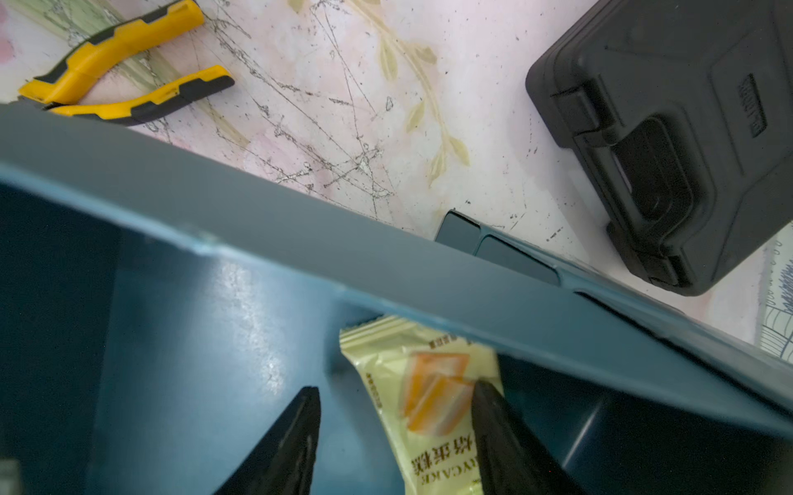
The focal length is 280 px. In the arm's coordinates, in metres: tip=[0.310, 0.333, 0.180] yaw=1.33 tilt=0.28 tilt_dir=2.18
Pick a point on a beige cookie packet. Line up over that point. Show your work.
Beige cookie packet: pixel (419, 368)
Where the gripper would land: (394, 402)
Offset right in the image ≈ 0.009 m
Offset up in the image ≈ 0.011 m
Image right, in the arm's axes = (cos(yaw), sin(yaw)) = (cos(1.33), sin(1.33)) = (0.238, 0.971)
Image up, in the arm's axes = (-sin(yaw), cos(yaw)) = (-0.971, 0.238)
Move = offset right × image right + offset up × image up = 0.009 × (0.238, 0.971) + 0.011 × (-0.971, 0.238) = (-0.009, 0.011) m
Target = tip + move = (0.310, 0.333) + (-0.009, 0.011) = (0.301, 0.344) m
Distance to move = √((-0.009)² + 0.011²) = 0.014 m
Lined up already (within 0.02 m)? 0.014 < 0.02, so yes
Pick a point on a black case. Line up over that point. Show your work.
Black case: pixel (659, 88)
Where the gripper would land: (394, 402)
Offset right in the image ≈ 0.195 m
Offset up in the image ≈ 0.121 m
Image right, in the arm's axes = (cos(yaw), sin(yaw)) = (cos(1.33), sin(1.33)) = (0.238, 0.971)
Image up, in the arm's axes = (-sin(yaw), cos(yaw)) = (-0.971, 0.238)
Move = offset right × image right + offset up × image up = 0.195 × (0.238, 0.971) + 0.121 × (-0.971, 0.238) = (-0.071, 0.218) m
Target = tip + move = (0.310, 0.333) + (-0.071, 0.218) = (0.239, 0.551) m
Distance to move = √((-0.071)² + 0.218²) = 0.229 m
Lined up already (within 0.02 m)? 0.229 ≥ 0.02, so no
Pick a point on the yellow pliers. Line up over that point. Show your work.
Yellow pliers: pixel (97, 62)
Where the gripper would land: (394, 402)
Offset right in the image ≈ -0.169 m
Offset up in the image ≈ 0.132 m
Image right, in the arm's axes = (cos(yaw), sin(yaw)) = (cos(1.33), sin(1.33)) = (0.238, 0.971)
Image up, in the arm's axes = (-sin(yaw), cos(yaw)) = (-0.971, 0.238)
Move = offset right × image right + offset up × image up = -0.169 × (0.238, 0.971) + 0.132 × (-0.971, 0.238) = (-0.168, -0.133) m
Target = tip + move = (0.310, 0.333) + (-0.168, -0.133) = (0.142, 0.200) m
Distance to move = √((-0.168)² + (-0.133)²) = 0.214 m
Lined up already (within 0.02 m)? 0.214 ≥ 0.02, so no
